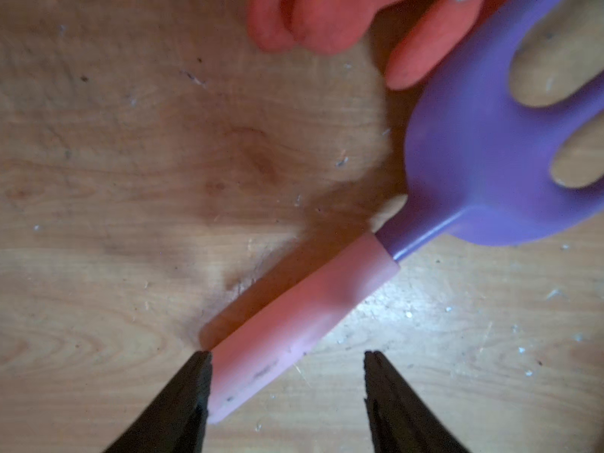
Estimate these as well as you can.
depth check: point (23,276) vs point (256,430), which is farther
[A] point (256,430)
[B] point (23,276)
Answer: [A] point (256,430)
depth check: point (231,117) vs point (279,430), which is farther
[A] point (279,430)
[B] point (231,117)
Answer: [A] point (279,430)
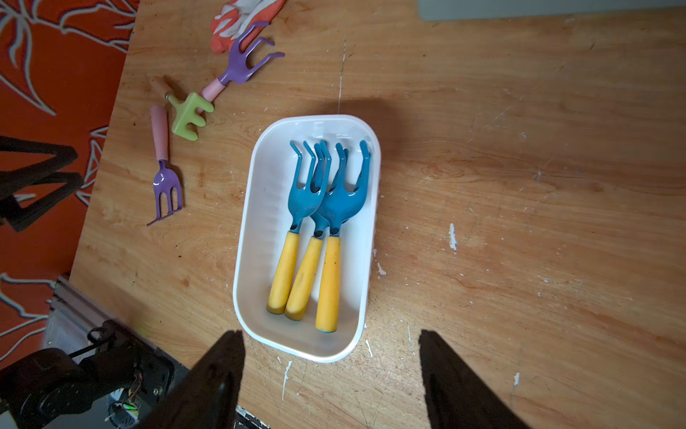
depth check: point (460,326) vs point (152,290), which is farther
[A] point (460,326)
[B] point (152,290)
Answer: [B] point (152,290)
depth check: point (59,21) vs point (351,379), which is farther
[A] point (351,379)
[B] point (59,21)
Answer: [B] point (59,21)
